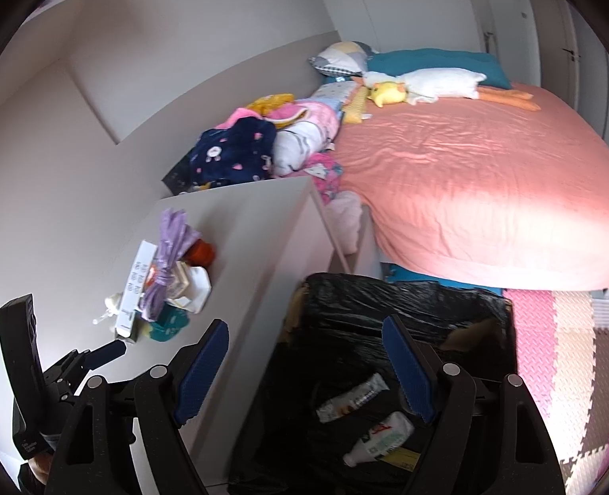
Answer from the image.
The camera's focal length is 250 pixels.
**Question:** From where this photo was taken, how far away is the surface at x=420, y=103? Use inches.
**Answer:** Approximately 40.7 in.

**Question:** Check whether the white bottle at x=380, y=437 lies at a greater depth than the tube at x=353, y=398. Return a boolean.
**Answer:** False

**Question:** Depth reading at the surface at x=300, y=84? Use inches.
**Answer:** Approximately 49.6 in.

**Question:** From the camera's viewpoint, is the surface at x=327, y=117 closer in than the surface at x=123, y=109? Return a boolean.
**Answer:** False

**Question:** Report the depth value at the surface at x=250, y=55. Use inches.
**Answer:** Approximately 33.6 in.

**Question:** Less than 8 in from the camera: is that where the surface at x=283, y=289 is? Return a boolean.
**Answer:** False

